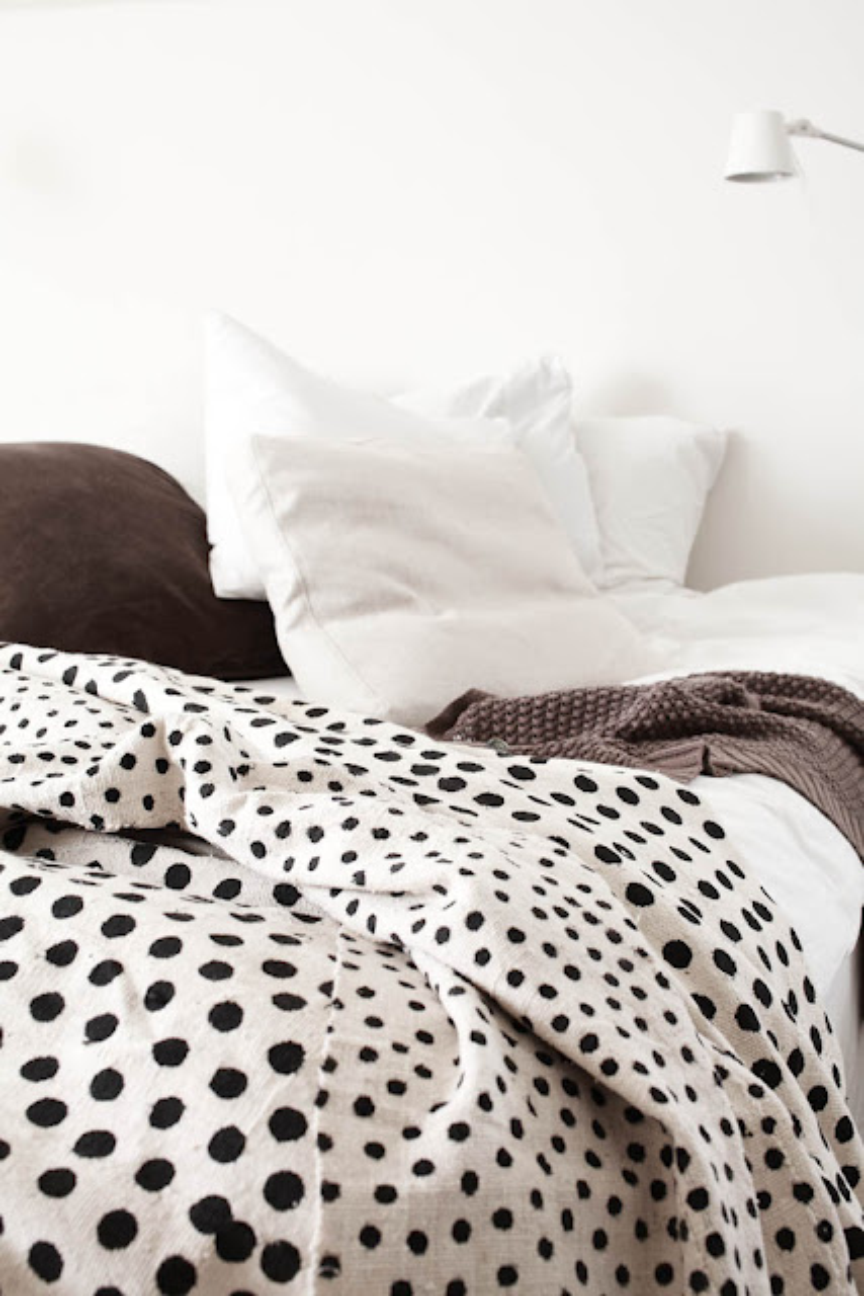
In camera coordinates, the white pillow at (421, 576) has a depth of 2.71 m.
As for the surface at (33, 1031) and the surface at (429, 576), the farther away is the surface at (429, 576).
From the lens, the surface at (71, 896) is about 1.79 m away.
